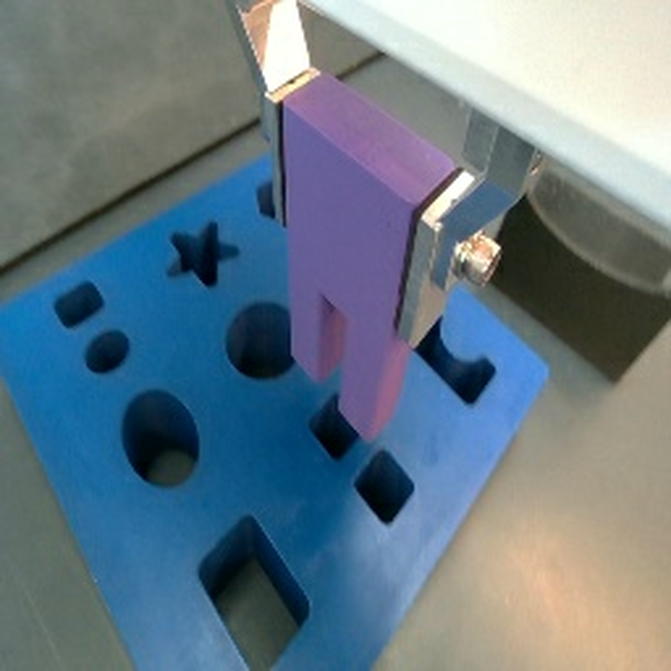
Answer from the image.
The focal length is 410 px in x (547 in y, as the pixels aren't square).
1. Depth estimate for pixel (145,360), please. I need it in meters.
0.214 metres
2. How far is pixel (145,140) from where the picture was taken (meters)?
0.350 metres
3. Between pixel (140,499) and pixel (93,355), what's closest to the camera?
Pixel (140,499)
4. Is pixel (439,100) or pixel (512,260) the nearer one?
Pixel (512,260)
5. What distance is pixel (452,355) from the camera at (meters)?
0.238 metres
